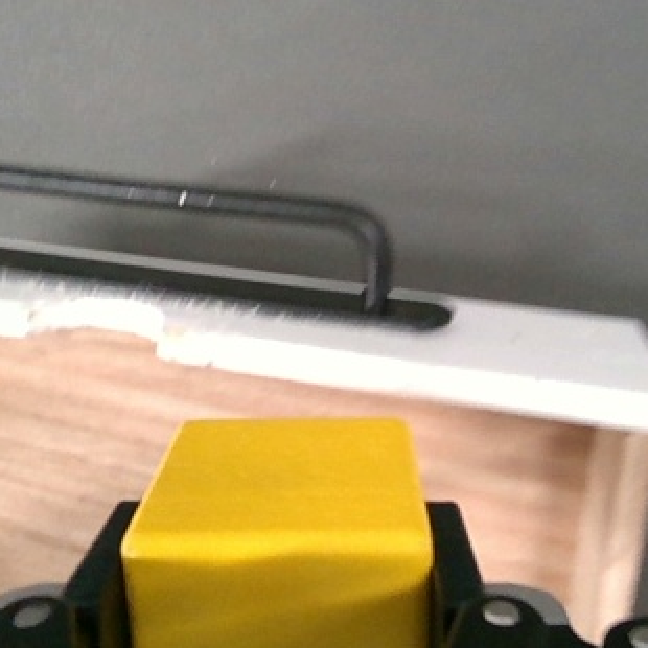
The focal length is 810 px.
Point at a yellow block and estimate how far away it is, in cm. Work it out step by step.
Location: (279, 548)
Endpoints: (128, 593), (427, 593)
Apparent size = 427 - 128 = 299 px
Physical size: about 4.7 cm
Distance from the camera = focal length * physical size / apparent size = 810 * 4.7 / 299 = 12.7 cm
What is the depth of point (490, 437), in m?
0.280
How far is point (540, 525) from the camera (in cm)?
28.3
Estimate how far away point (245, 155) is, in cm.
38.9
